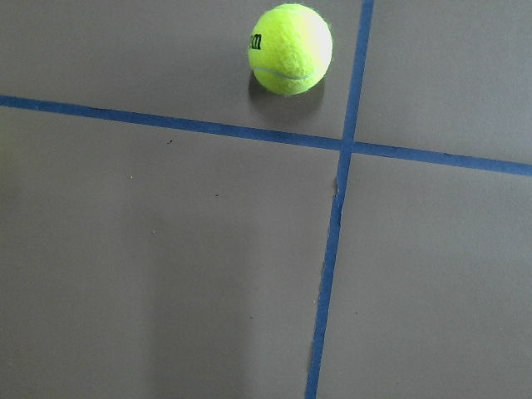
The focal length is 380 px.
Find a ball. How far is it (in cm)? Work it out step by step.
Location: (291, 43)
Endpoints: (250, 43), (331, 55)
Apparent size = √((331 - 250)² + (55 - 43)²) = 82 px
Actual size ≈ 6.4 cm
Distance = focal length · actual size / apparent size = 380 · 6.4 / 82 = 29.7 cm
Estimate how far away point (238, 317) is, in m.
0.351
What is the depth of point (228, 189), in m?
0.350
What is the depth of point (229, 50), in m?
0.350
